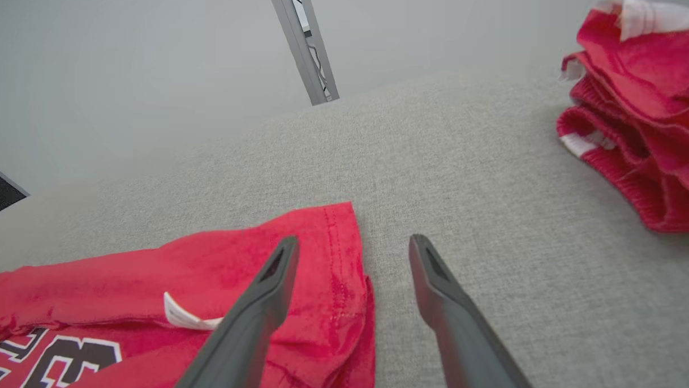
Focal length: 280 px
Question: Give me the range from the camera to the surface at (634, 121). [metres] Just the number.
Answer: 0.129

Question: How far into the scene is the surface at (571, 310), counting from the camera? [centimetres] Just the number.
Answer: 11.0

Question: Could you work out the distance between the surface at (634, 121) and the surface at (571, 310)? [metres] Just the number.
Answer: 0.095

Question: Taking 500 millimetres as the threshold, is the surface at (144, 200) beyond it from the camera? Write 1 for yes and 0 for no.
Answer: 0

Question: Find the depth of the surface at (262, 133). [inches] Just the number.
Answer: 13.3

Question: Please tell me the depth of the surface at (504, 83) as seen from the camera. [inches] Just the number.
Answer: 10.8

